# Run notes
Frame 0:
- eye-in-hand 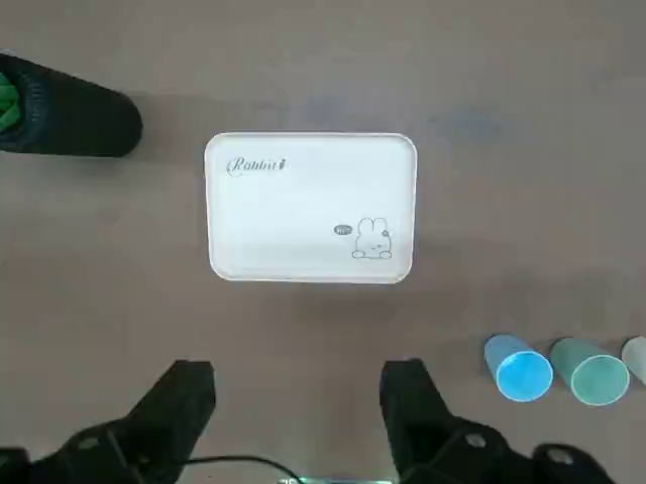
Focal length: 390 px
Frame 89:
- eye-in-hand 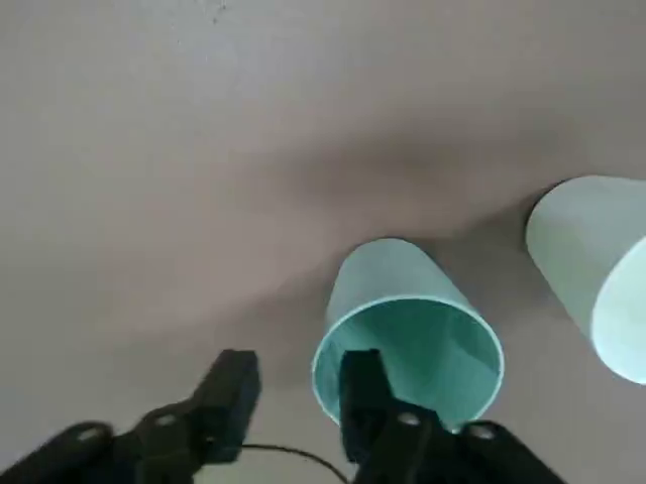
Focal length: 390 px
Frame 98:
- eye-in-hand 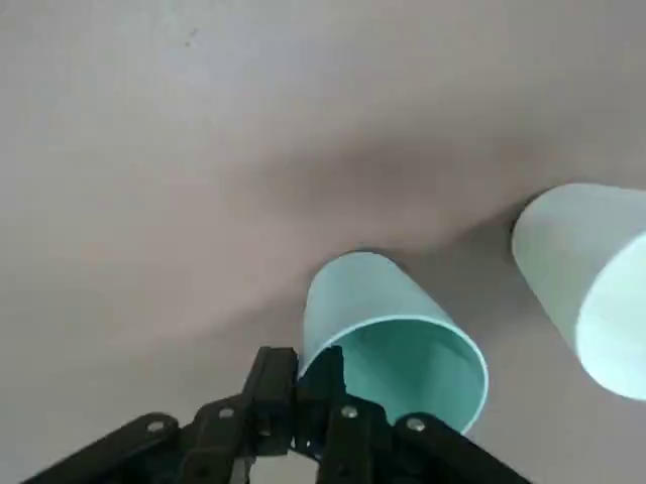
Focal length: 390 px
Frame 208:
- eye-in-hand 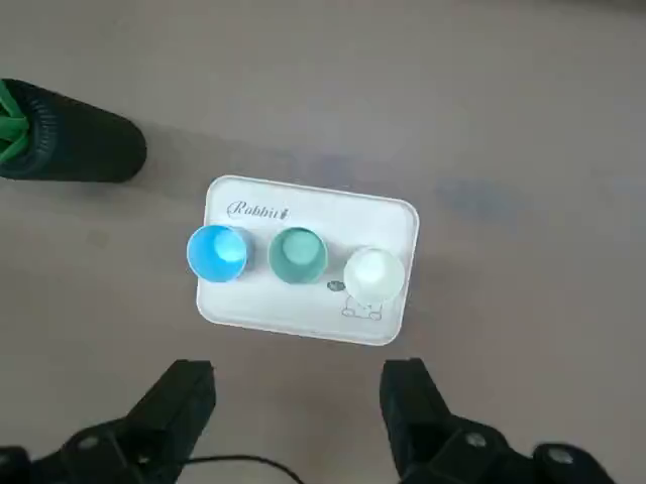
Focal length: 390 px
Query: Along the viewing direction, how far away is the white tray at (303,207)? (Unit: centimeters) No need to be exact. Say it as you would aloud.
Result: fifty-seven centimetres
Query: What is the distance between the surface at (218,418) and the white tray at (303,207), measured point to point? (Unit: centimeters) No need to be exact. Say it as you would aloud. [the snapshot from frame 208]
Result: thirty-six centimetres
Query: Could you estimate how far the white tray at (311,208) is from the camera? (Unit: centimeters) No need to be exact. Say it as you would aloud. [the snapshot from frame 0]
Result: fifty-eight centimetres
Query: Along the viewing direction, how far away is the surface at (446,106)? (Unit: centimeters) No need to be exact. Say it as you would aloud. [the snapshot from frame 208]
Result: fifty-five centimetres
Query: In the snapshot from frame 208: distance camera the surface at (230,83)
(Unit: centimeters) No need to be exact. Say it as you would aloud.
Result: fifty-four centimetres
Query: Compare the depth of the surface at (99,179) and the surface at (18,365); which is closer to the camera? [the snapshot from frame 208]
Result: the surface at (99,179)
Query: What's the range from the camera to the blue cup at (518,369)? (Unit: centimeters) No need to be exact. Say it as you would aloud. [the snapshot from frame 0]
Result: fifty-seven centimetres
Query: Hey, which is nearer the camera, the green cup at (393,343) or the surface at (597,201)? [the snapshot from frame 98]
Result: the surface at (597,201)
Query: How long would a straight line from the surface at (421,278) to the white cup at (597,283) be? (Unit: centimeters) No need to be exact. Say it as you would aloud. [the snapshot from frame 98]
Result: ten centimetres
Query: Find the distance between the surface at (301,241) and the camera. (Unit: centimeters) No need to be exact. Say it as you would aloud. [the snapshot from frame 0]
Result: sixty centimetres
